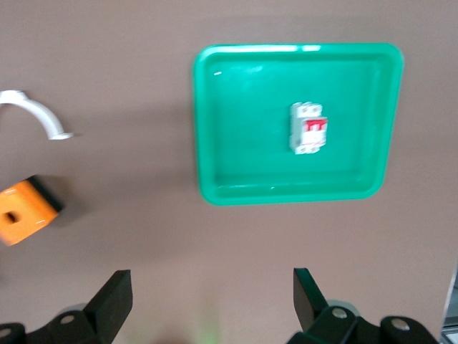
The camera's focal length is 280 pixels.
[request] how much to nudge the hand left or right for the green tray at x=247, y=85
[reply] right: 4.1 centimetres
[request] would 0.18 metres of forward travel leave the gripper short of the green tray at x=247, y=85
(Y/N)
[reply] Y
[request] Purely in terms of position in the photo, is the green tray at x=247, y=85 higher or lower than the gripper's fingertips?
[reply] higher
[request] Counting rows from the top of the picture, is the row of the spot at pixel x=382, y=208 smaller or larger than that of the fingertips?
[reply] smaller
